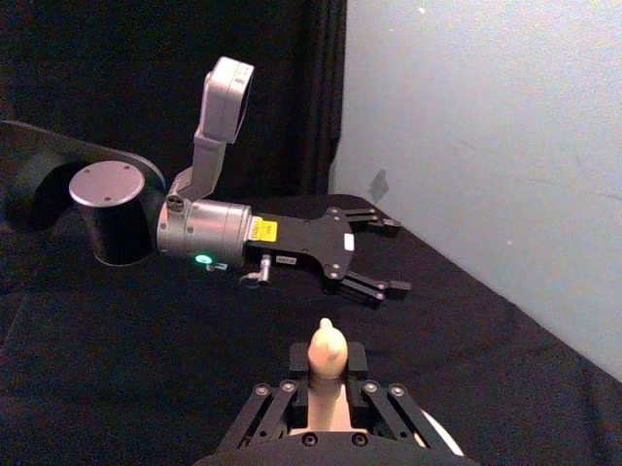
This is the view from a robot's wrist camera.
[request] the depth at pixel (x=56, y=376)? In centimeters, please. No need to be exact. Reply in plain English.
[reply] Looking through the camera, pixel (x=56, y=376) is about 33 centimeters away.
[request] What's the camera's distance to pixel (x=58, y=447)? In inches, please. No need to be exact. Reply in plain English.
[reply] Relative to the camera, pixel (x=58, y=447) sits at a depth of 11 inches.
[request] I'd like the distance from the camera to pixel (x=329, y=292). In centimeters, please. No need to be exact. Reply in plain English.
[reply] The z-distance from the camera to pixel (x=329, y=292) is 33 centimeters.
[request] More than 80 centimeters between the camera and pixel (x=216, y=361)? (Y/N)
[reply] N
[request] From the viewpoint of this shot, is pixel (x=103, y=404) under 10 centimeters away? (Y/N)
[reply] N
